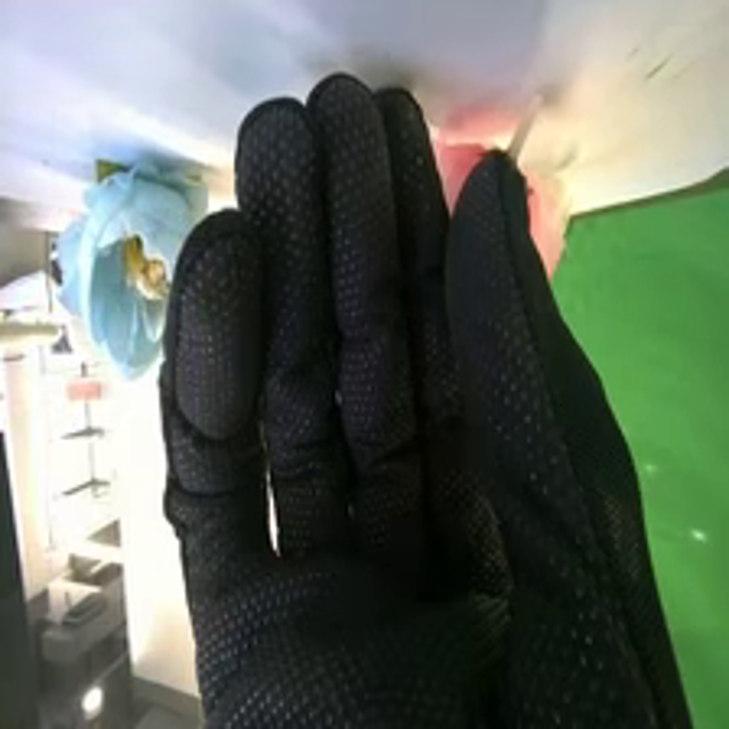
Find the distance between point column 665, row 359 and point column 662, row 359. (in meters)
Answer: 0.008 m.
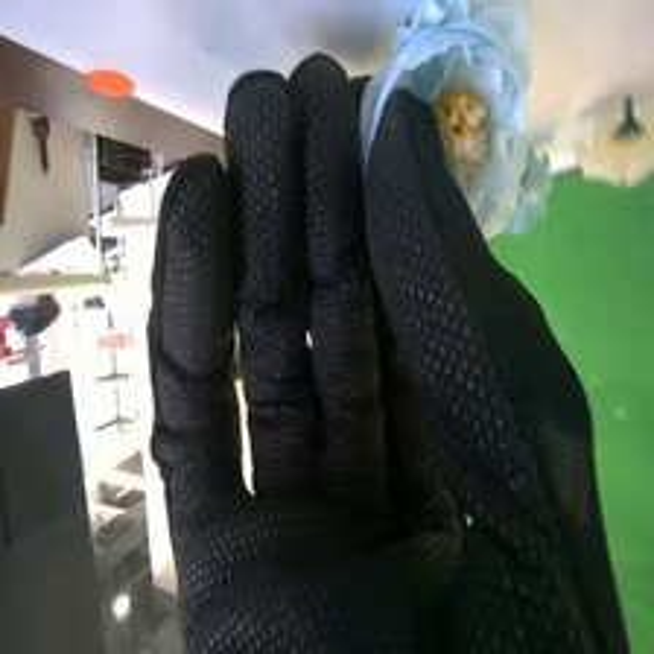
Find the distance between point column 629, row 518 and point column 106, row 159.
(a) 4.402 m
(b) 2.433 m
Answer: b
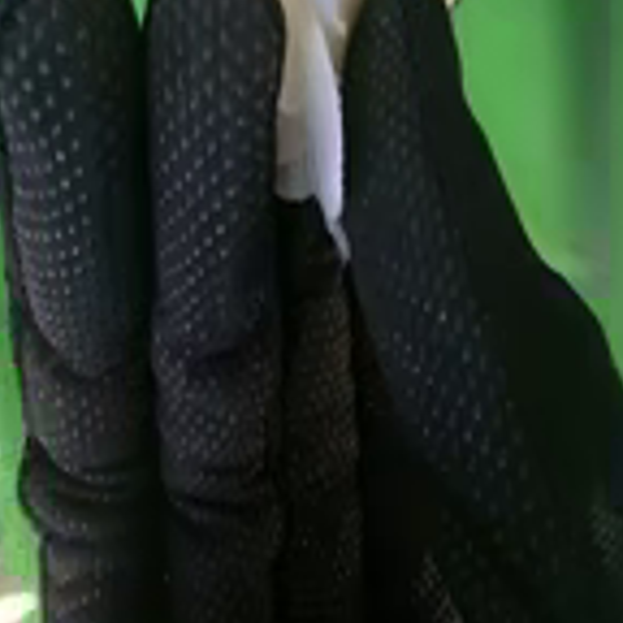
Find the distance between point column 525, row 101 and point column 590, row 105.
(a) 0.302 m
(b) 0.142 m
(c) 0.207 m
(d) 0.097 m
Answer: b
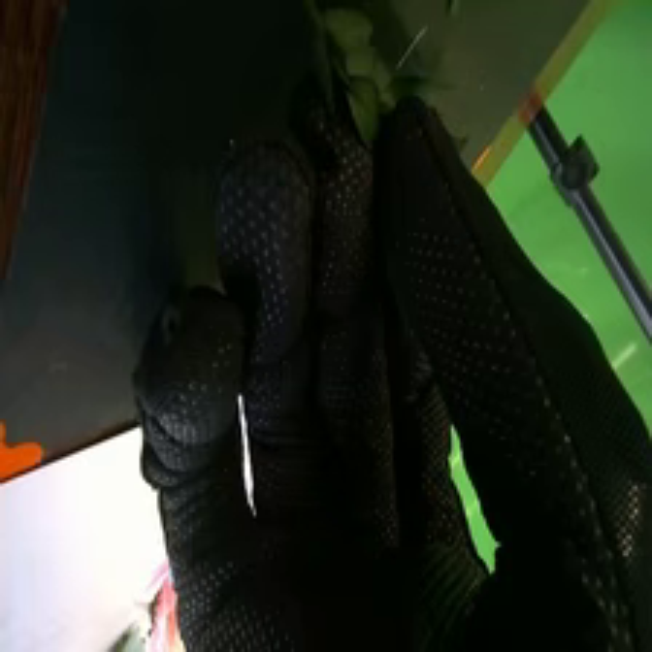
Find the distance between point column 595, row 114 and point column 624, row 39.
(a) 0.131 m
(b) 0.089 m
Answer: a
